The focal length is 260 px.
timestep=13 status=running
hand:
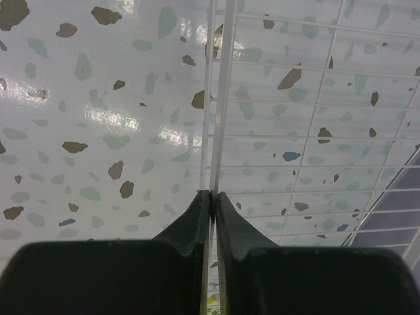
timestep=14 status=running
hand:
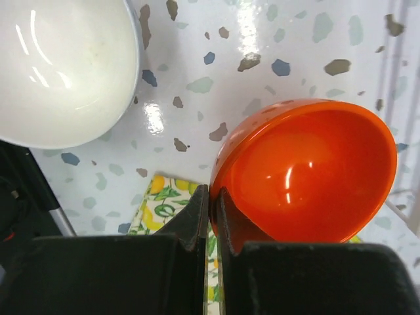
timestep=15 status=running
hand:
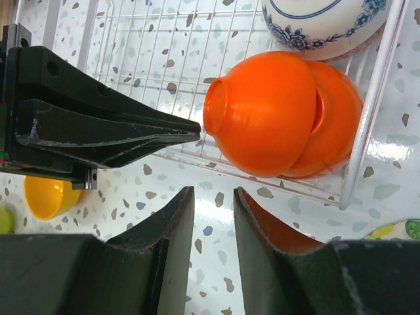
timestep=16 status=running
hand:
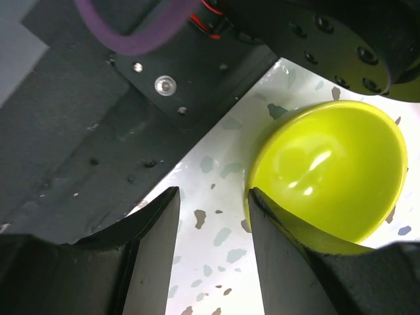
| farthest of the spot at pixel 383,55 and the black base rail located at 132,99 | The black base rail located at 132,99. |
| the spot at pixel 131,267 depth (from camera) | 6.7 centimetres. |
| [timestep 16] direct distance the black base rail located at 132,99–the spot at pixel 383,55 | 14.9 centimetres. |
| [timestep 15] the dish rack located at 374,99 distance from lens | 14.1 centimetres. |
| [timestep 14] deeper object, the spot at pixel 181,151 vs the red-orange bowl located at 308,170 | The spot at pixel 181,151. |
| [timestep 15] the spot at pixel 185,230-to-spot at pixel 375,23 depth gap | 9.2 centimetres. |
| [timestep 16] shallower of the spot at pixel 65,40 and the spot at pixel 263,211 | The spot at pixel 263,211. |
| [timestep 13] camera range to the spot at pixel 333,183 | 29.5 centimetres. |
